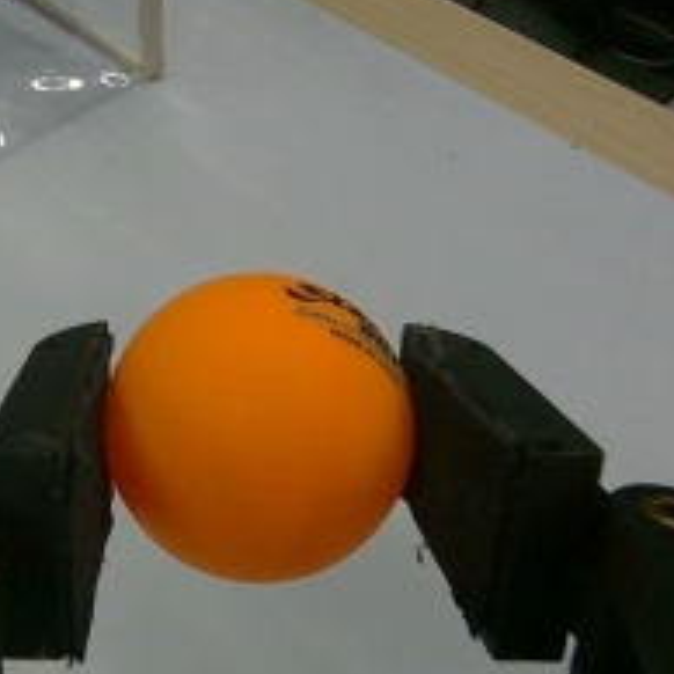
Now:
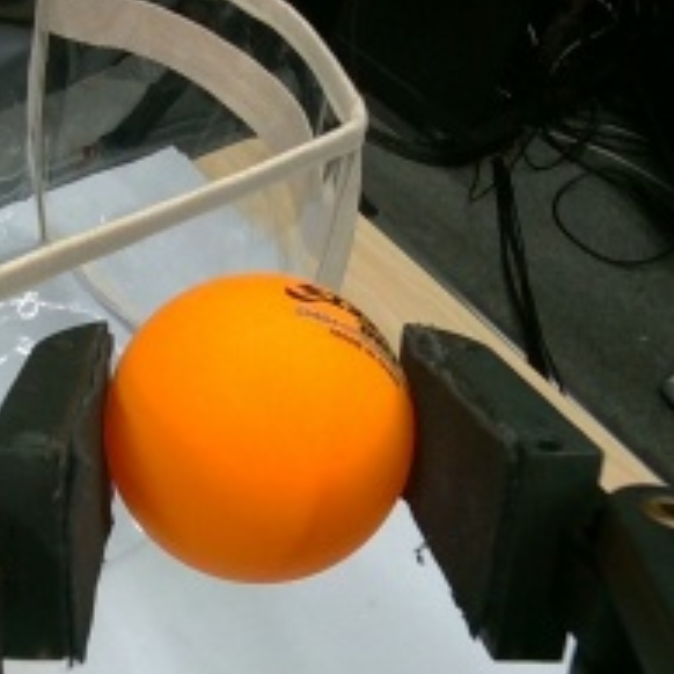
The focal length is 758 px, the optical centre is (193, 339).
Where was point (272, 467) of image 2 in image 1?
moved
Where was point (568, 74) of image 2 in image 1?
out of view
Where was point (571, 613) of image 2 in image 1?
on the gripper
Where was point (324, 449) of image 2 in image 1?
moved
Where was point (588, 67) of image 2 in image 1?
out of view
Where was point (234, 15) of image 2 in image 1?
out of view
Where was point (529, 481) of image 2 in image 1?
on the gripper
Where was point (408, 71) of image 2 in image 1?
out of view
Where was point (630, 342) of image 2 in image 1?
hidden
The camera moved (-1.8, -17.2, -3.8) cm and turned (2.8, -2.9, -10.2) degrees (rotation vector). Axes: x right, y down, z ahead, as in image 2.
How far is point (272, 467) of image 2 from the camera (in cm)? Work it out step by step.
Match in image 1: it moved, so can't triangulate
Estimated depth: about 7.7 cm
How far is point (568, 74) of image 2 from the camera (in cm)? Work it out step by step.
Match in image 1: out of view, so can't triangulate
Estimated depth: about 170.0 cm
